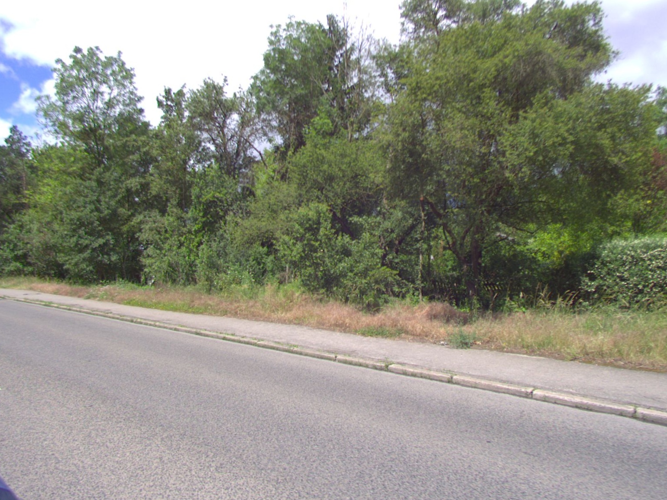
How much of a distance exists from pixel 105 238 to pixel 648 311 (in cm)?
2313

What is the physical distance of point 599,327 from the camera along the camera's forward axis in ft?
25.3

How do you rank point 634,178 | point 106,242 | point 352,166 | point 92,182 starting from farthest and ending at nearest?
point 92,182 → point 106,242 → point 352,166 → point 634,178

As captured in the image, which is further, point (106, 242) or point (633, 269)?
point (106, 242)

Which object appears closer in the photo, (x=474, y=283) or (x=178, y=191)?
(x=474, y=283)

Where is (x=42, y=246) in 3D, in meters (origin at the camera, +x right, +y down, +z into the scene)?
(-18.80, -0.25, 27.31)

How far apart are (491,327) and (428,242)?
8501 mm

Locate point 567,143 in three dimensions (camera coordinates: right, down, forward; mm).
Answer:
(4369, -1934, 8234)

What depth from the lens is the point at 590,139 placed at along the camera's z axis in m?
9.54

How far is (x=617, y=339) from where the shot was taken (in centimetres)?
684

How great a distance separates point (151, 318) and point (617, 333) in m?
11.1

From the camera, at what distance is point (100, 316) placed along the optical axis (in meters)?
12.9

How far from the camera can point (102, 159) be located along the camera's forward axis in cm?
2660

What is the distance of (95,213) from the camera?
23.2 meters

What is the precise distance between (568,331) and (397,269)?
667cm

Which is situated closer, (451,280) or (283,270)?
(451,280)

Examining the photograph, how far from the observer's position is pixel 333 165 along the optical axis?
15.5 metres

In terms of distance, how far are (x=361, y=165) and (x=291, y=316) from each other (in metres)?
6.12

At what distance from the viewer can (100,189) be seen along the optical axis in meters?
23.6

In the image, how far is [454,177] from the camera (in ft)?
29.1

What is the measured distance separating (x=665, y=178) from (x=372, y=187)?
9.00 m

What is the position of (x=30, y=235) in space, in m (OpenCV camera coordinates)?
(-22.29, -1.01, 31.09)

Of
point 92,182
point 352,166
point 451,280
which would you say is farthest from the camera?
point 92,182
